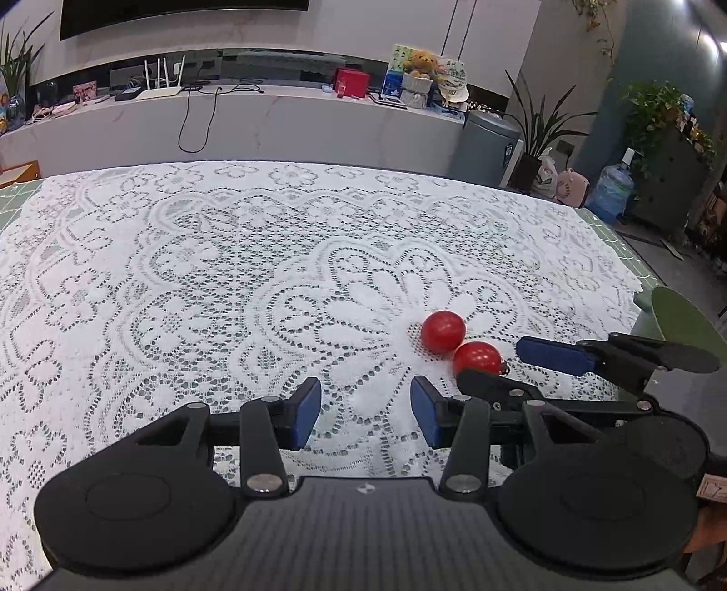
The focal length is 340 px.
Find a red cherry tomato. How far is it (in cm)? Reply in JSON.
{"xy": [443, 331], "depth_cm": 22.0}
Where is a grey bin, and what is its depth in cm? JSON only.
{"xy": [488, 138], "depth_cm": 126.4}
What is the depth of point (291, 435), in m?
0.10
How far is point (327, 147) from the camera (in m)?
1.38
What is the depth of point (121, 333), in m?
0.19
